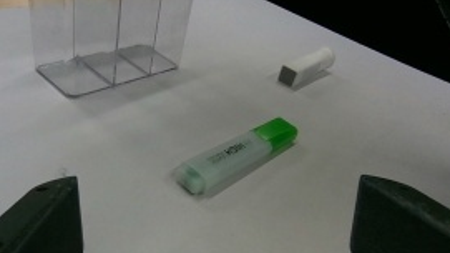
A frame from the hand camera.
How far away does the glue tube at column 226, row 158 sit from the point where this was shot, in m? 0.246 meters
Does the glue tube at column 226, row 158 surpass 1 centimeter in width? yep
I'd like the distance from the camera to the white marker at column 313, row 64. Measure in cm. 38.9 centimeters
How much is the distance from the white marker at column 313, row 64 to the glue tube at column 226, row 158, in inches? 8.2 inches
